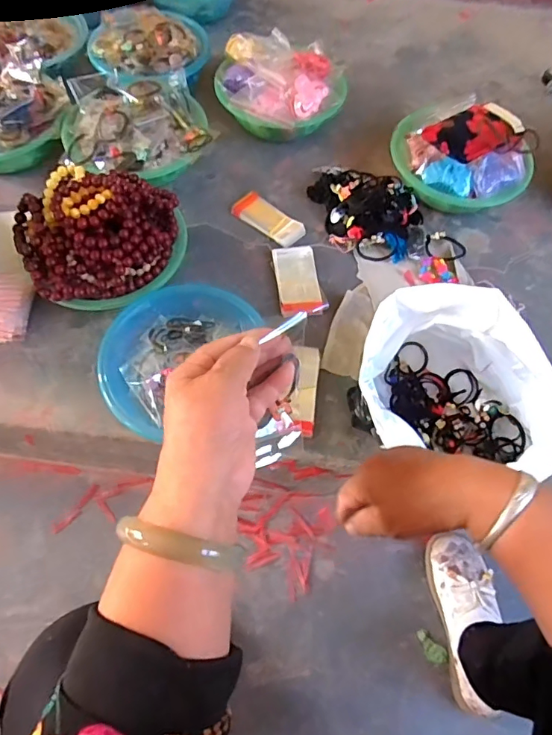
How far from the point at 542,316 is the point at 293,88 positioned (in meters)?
0.575

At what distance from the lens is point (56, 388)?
690 mm

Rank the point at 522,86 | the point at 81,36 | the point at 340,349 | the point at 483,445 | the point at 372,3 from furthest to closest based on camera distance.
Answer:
the point at 372,3 → the point at 522,86 → the point at 81,36 → the point at 340,349 → the point at 483,445

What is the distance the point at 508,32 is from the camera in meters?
1.210

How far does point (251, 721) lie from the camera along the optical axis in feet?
2.221

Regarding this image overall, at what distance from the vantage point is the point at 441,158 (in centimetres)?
80.4

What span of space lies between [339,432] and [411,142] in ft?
1.771

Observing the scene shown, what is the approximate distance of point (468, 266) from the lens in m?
0.816

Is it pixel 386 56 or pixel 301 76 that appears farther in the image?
pixel 386 56

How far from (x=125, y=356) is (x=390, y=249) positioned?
45.9 centimetres

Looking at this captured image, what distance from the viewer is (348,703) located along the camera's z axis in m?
0.701

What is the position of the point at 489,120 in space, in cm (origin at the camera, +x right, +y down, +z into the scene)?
(34.6, -40.0, 78.0)

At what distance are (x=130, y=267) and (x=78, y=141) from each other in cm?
29.1

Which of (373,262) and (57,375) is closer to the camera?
(57,375)

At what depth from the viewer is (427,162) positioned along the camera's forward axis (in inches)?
32.08

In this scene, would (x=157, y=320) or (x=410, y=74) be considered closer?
(x=157, y=320)

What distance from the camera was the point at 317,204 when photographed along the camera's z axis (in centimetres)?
85.4

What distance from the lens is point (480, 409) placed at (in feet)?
2.264

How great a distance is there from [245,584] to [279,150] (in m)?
0.782

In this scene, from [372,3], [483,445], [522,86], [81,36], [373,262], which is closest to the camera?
[483,445]

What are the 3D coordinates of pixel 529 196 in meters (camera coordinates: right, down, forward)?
(0.481, -0.325, 0.916)

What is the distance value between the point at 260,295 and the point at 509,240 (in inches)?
17.92

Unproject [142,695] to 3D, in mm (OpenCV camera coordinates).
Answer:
(-64, 157, 231)
